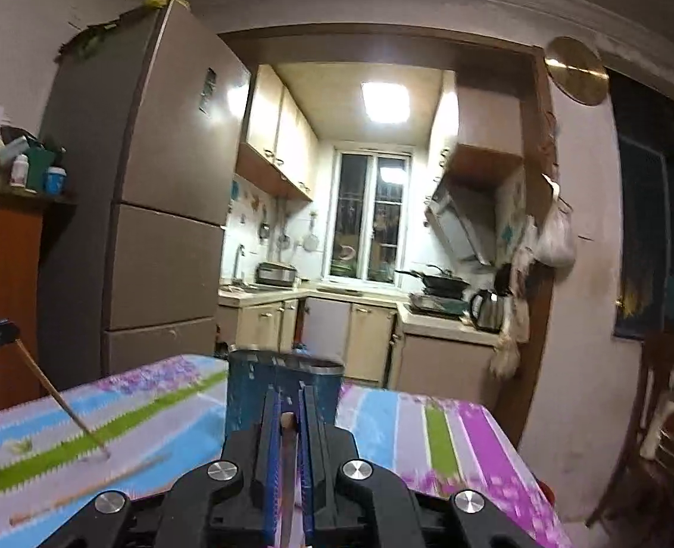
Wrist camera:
1. Give the depth of point 74,360 relative to the camera.
86 centimetres
2. Give the depth of point 342,148 relative to the camera.
370 centimetres
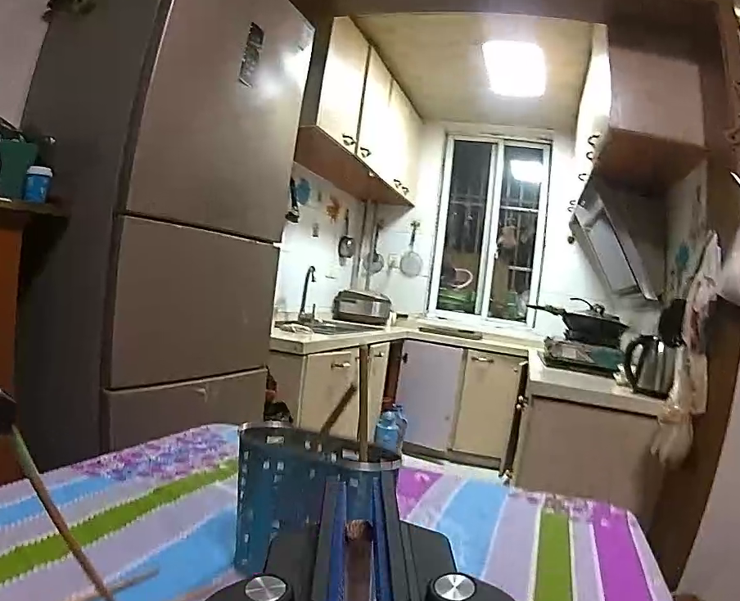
3. Give the depth of point 364,193 relative to the camera.
335 centimetres
4. Give the depth of point 322,254 relative to the camera.
311 centimetres
